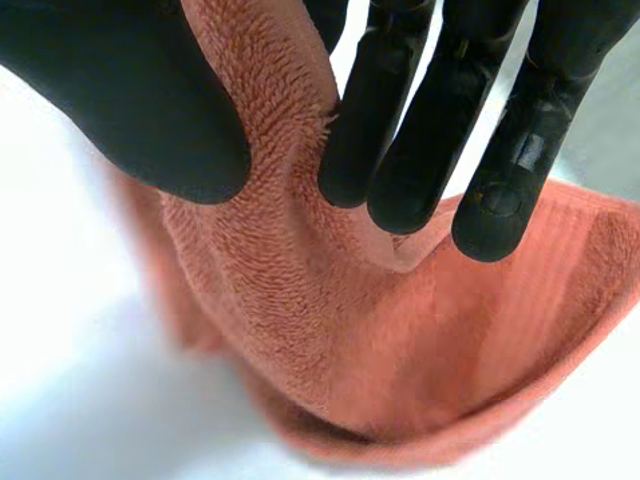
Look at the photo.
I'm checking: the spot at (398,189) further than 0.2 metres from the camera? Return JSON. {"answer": false}
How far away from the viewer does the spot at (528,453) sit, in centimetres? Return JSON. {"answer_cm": 34.2}
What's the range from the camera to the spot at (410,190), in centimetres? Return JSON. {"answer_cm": 12.2}
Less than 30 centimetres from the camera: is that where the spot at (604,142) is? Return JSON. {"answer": false}
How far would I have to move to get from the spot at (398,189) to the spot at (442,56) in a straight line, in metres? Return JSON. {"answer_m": 0.033}
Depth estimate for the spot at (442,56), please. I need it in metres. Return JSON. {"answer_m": 0.123}
